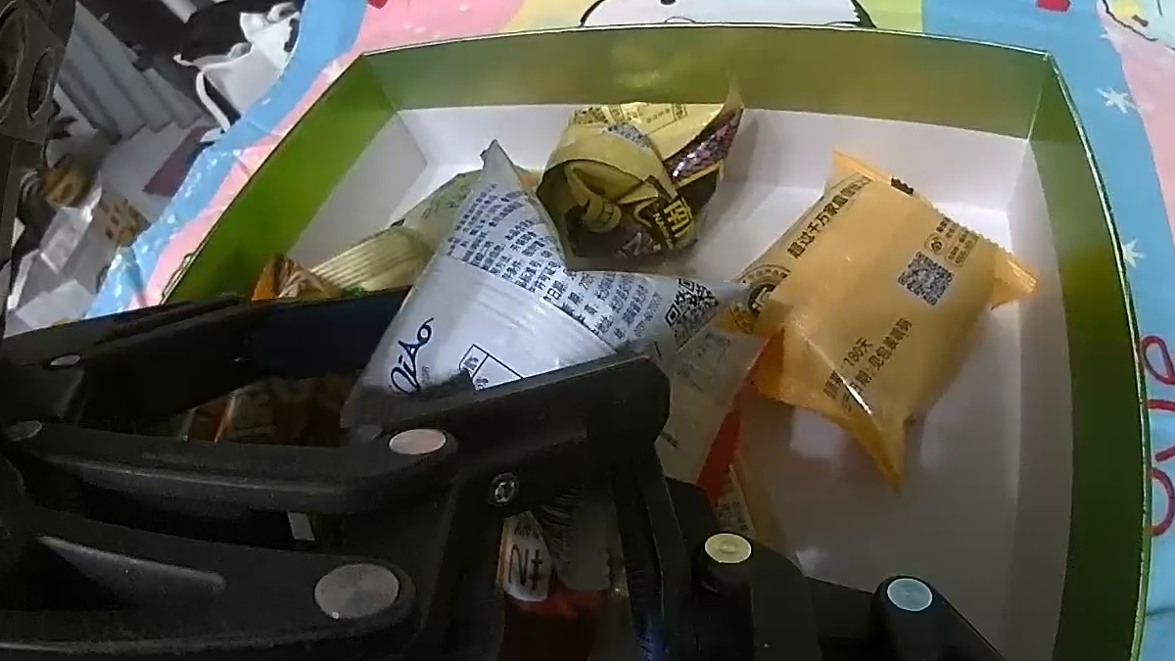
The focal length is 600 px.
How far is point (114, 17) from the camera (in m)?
0.857
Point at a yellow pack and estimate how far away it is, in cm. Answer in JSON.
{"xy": [873, 292], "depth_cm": 14.6}
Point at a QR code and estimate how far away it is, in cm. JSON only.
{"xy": [694, 301], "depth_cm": 11.2}
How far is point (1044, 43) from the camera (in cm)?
22.2
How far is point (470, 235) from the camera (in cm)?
11.1
